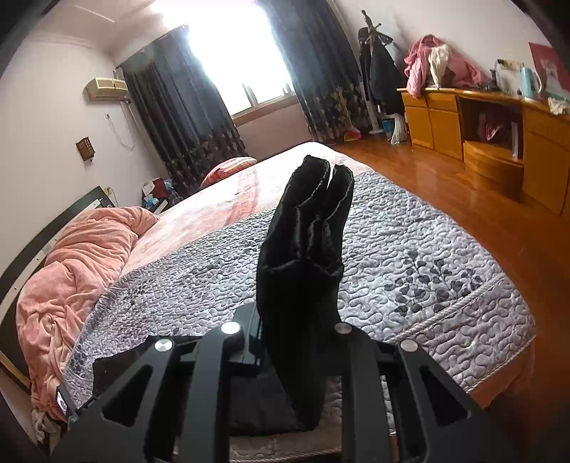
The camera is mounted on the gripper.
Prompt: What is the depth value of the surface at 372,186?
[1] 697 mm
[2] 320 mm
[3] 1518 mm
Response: [1] 697 mm

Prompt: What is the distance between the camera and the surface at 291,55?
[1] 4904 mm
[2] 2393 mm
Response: [2] 2393 mm

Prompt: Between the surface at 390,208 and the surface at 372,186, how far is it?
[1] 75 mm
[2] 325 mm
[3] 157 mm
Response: [3] 157 mm

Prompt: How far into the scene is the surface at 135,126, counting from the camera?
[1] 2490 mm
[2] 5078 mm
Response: [1] 2490 mm

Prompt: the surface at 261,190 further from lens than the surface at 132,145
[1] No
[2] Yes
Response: [1] No

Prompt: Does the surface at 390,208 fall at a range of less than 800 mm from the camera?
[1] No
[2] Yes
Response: [2] Yes

